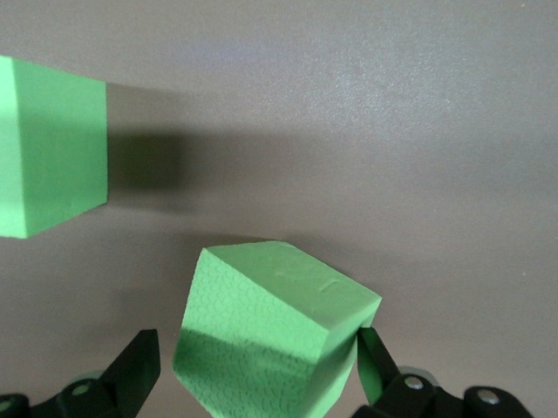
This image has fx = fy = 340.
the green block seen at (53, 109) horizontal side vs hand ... left
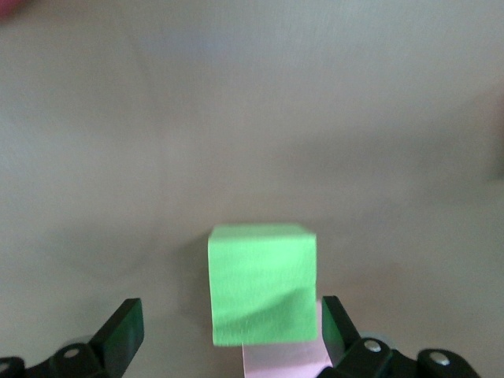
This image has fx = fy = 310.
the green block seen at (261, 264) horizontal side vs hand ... right
